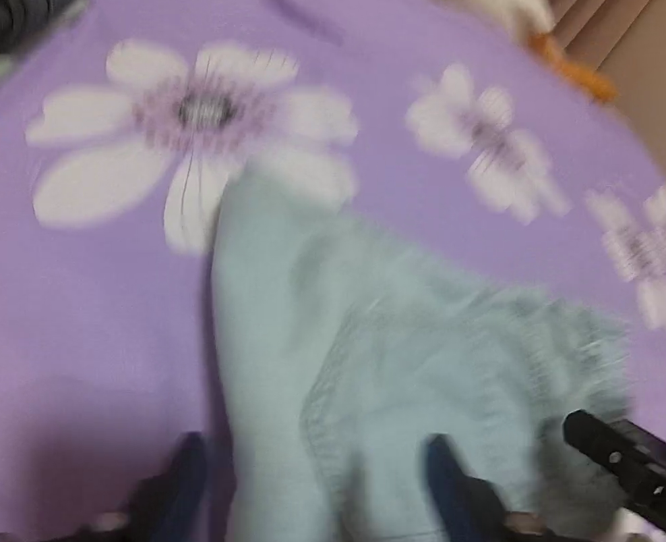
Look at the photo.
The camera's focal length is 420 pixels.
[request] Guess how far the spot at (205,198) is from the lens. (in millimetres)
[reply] 227mm.
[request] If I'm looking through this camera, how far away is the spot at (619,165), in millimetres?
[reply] 629mm.
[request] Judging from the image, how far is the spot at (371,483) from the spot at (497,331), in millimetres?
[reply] 110mm.
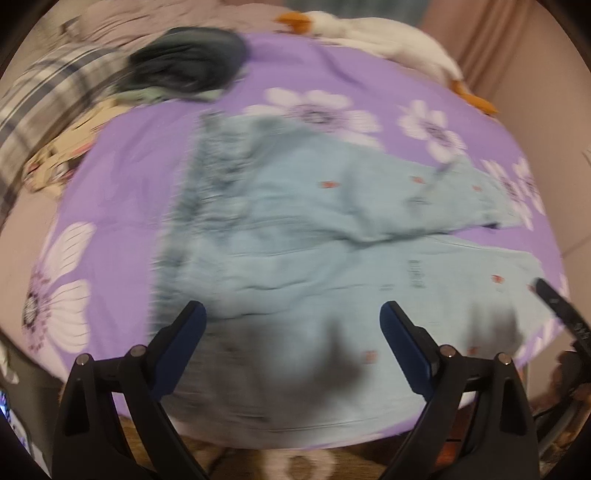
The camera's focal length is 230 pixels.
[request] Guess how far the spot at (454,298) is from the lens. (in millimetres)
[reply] 204mm.
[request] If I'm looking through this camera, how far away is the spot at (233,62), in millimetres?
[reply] 297mm.
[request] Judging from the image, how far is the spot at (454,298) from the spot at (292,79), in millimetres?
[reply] 488mm.
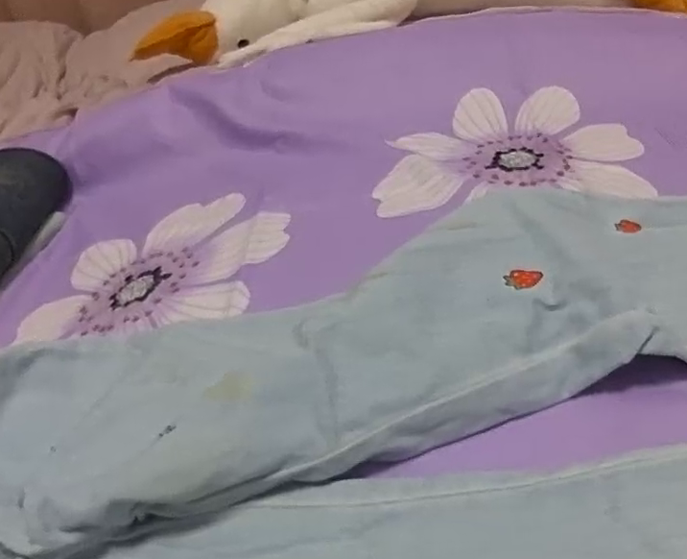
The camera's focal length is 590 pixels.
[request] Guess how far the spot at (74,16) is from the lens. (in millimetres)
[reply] 1338mm.
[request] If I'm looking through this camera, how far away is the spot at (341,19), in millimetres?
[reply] 717mm.
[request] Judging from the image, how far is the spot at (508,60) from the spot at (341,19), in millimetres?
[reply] 237mm.
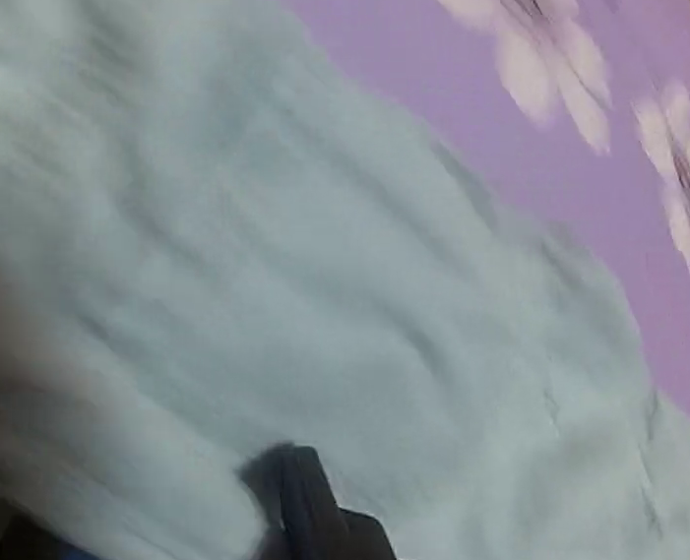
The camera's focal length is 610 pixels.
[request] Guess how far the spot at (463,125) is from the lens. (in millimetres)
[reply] 266mm.
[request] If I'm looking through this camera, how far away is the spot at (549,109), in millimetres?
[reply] 348mm.
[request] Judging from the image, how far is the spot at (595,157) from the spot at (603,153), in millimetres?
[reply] 22mm.
